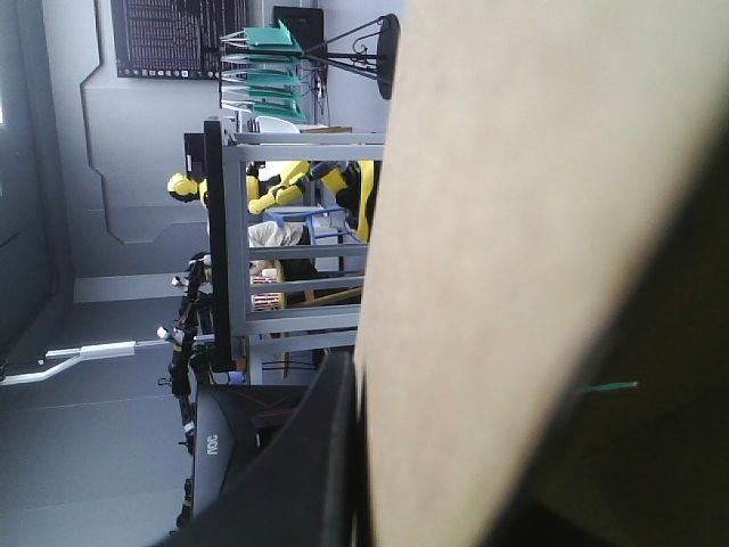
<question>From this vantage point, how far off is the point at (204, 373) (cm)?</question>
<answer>Somewhere near 193.0 centimeters.</answer>
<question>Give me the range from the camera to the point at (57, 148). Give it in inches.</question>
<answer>About 185.5 inches.</answer>
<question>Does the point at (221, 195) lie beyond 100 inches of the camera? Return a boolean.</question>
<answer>false</answer>
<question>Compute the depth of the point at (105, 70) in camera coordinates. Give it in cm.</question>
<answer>459.8 centimeters or so.</answer>
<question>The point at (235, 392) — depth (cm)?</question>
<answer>Estimated at 167.5 centimeters.</answer>
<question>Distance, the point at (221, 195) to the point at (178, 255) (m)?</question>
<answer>The distance is about 3.723 meters.</answer>
